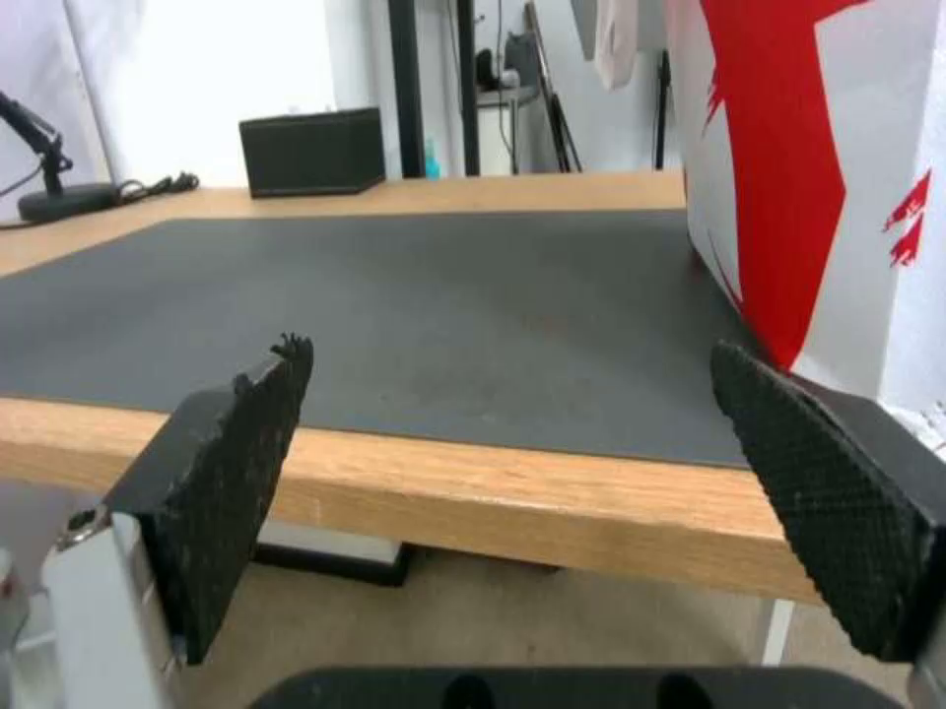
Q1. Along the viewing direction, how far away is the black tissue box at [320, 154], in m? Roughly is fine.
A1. 0.77

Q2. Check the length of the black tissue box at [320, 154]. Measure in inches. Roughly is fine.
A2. 9

